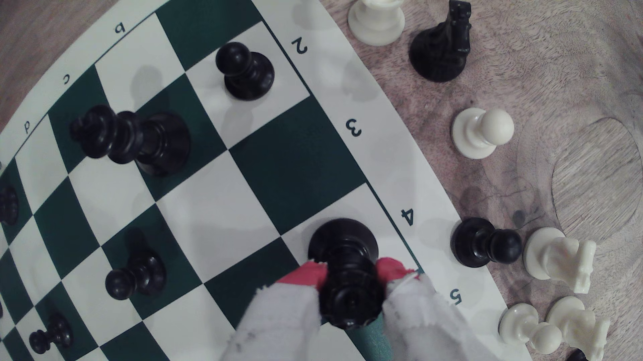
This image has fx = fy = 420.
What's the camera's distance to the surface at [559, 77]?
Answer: 14.8 cm or so.
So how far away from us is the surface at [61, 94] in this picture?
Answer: It's 15.0 cm away.
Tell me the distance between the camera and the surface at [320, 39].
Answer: Around 14.8 cm.
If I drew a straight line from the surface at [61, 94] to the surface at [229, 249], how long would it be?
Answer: Roughly 11.6 cm in a straight line.
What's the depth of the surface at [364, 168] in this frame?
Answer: Roughly 14.9 cm.
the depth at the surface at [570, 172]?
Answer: 14.8 cm.
